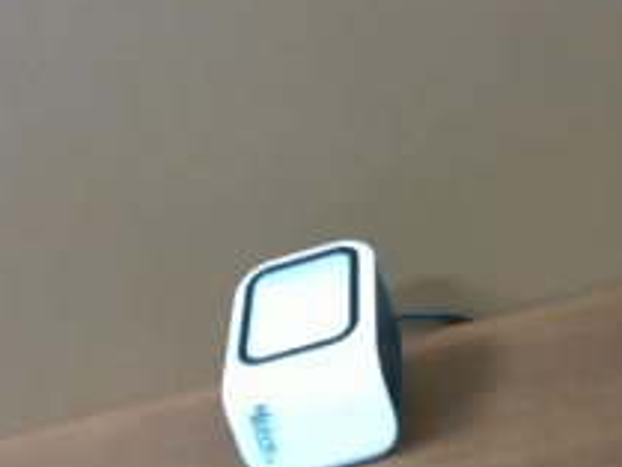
Operator: what is distance of the point at (x=311, y=316) to the camera
Measure in mm. Digits only.
Robot: 545
Operator: camera to the point at (x=191, y=447) distance pls
Measure in mm. Digits only.
Robot: 615
Operator: What's the 3D distance the point at (x=191, y=447) to the point at (x=43, y=102) (mm)? Digits only.
Robot: 234
Operator: Say the depth of the point at (x=299, y=414). Measure in mm. Digits only.
Robot: 510
Operator: Tell me if the point at (x=462, y=13) is beyond 1000 mm from the camera.
Robot: No.
Operator: How far back from the lens is the point at (x=43, y=102) (mm)? Digits only.
Robot: 649
